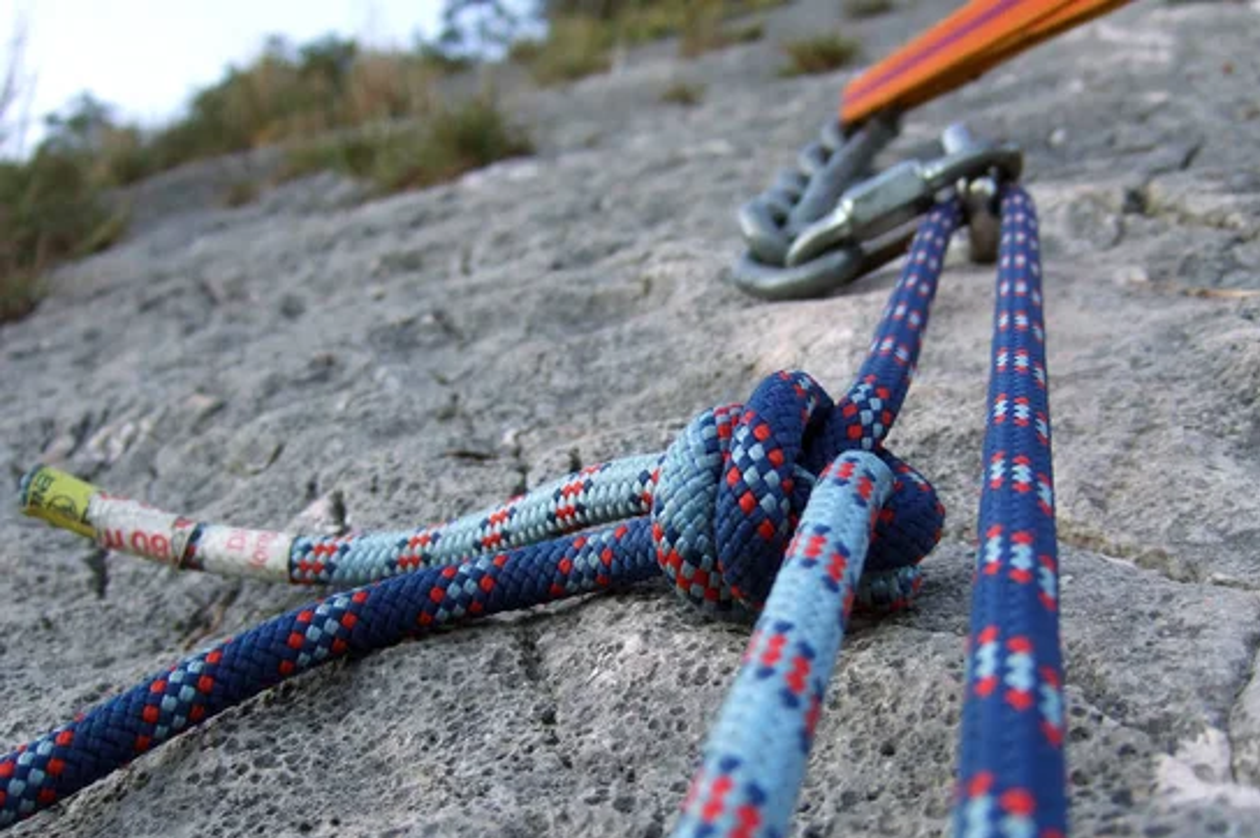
### gripper aperture needed for the rope knot? In centimeters, please. Roughly is fine. Just the number.
4

### Estimate how far the light blue rope near (770, 711) lies from the metal carabiner near (867, 218) in the physical scene. In centimeters, please. Roughly is fine. Just the number.
22

### For this image, determine the depth of the rope knot. In centimeters, please. Roughly is fine. Just the number.
27

### What's the depth to the light blue rope near (770, 711)? In centimeters, please. Roughly is fine. Just the number.
22

